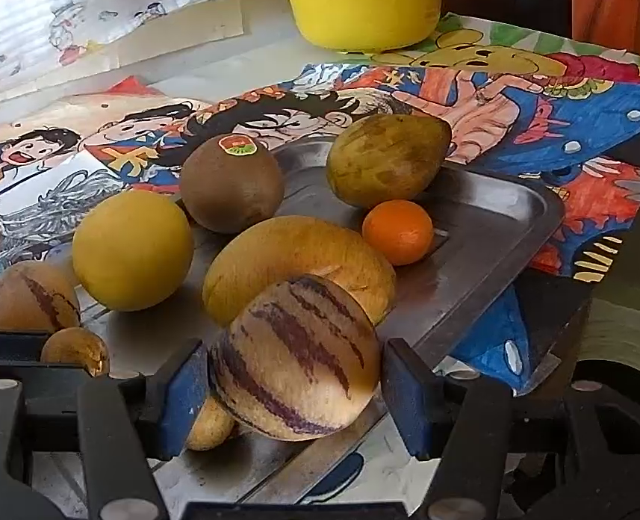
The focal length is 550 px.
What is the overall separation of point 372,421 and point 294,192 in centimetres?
19.9

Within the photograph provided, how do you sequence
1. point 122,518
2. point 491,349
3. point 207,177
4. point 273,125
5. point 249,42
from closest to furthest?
point 122,518, point 491,349, point 207,177, point 273,125, point 249,42

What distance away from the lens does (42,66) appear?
19.29 inches

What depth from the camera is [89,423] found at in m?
0.08

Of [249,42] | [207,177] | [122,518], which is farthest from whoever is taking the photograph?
[249,42]

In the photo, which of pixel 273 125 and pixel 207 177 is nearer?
pixel 207 177

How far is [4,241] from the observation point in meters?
0.33

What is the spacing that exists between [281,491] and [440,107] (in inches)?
13.52

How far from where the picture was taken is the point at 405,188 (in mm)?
295

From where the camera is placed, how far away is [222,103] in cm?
51.5

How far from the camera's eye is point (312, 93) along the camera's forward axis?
52.5 cm

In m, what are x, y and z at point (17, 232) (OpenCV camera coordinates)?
(-0.205, -0.016, 0.341)

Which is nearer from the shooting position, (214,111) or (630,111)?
(630,111)

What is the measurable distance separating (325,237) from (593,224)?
16.8 cm

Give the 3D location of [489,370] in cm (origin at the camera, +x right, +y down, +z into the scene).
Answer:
(6.6, 4.3, 20.8)

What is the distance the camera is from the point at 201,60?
648 millimetres

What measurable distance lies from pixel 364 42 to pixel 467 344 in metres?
0.47

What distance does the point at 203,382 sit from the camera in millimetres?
125

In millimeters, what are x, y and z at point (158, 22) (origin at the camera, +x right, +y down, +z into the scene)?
(-185, -273, 585)

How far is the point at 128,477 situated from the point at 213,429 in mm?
126

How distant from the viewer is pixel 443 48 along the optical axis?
24.35 inches

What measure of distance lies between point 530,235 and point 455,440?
0.20 m

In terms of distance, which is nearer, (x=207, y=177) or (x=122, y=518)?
(x=122, y=518)
